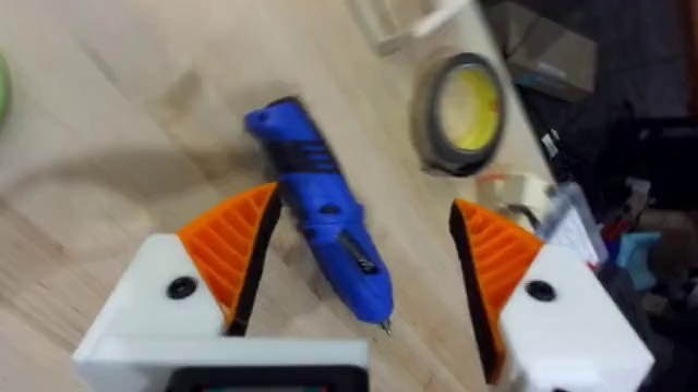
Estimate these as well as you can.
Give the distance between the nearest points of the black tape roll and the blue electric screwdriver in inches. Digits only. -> 4
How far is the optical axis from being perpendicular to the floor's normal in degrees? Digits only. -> 59
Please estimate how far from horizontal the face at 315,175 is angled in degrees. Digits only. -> 9
